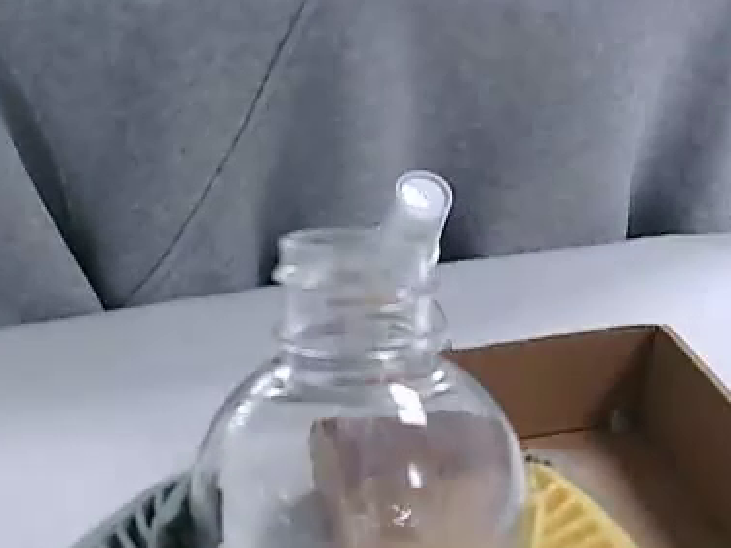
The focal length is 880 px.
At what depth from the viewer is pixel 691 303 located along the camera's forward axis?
51.9 centimetres

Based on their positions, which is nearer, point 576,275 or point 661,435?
point 661,435

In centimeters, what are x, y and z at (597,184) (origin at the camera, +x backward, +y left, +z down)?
(-56.1, -14.3, -5.5)

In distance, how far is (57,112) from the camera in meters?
0.489

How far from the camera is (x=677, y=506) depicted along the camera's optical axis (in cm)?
38.0

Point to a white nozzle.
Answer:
(420, 215)

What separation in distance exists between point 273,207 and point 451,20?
14.7 cm

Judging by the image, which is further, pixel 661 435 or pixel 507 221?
pixel 507 221

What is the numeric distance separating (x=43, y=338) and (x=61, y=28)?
0.167 m

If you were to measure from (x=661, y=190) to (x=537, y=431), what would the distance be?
0.810 feet

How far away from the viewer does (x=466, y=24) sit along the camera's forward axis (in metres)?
0.485

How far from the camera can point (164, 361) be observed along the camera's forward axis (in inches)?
18.06

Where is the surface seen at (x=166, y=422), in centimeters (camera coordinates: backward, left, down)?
(-41.8, 9.7, 7.2)

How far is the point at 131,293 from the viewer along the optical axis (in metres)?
0.543

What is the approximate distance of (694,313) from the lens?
51.0 centimetres

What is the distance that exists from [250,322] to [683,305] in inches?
9.73

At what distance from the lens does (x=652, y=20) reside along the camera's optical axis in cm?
51.7
